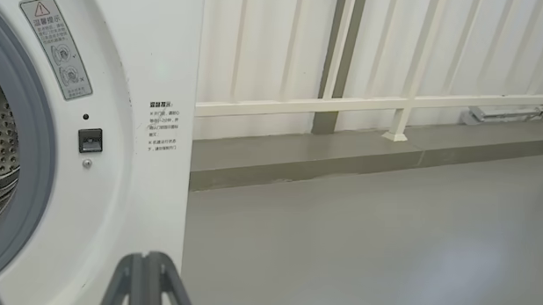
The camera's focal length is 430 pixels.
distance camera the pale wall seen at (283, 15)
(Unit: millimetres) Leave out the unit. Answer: 1407
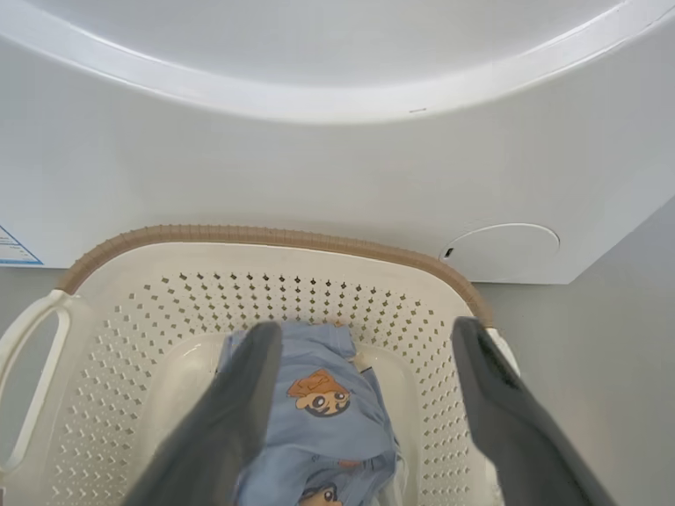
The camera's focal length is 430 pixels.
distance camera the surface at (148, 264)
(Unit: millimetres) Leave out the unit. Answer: 317
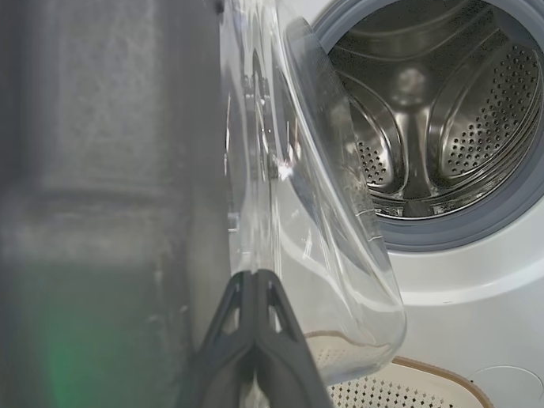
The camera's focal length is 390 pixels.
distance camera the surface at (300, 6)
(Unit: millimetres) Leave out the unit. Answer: 413
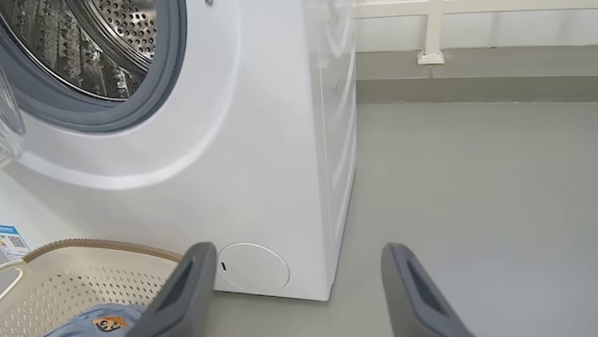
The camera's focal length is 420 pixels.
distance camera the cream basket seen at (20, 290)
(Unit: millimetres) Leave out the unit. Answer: 560
